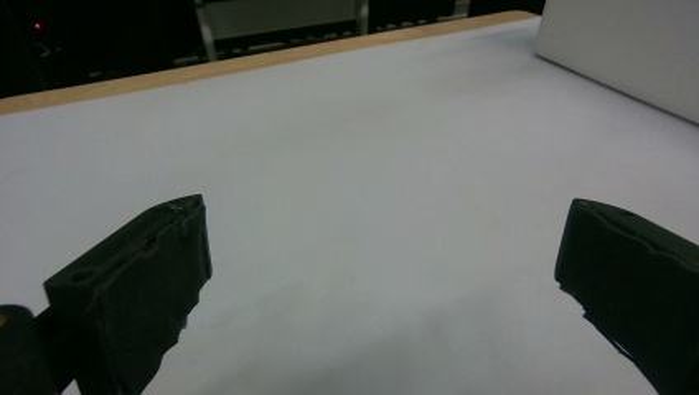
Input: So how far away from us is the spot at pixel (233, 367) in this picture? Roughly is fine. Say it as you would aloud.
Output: One hundred fifty-seven millimetres
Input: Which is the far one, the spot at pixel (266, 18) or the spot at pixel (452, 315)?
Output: The spot at pixel (266, 18)
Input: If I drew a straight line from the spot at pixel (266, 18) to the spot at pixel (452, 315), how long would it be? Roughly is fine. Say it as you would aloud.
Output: One thousand seven hundred forty-three millimetres
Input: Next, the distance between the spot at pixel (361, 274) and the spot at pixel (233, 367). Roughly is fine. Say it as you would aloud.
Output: Seventy-seven millimetres
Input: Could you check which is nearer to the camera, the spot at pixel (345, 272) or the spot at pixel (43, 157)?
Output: The spot at pixel (345, 272)
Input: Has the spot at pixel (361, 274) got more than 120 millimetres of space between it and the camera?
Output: Yep
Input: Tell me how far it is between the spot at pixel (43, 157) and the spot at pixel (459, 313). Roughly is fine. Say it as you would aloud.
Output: Three hundred eighteen millimetres
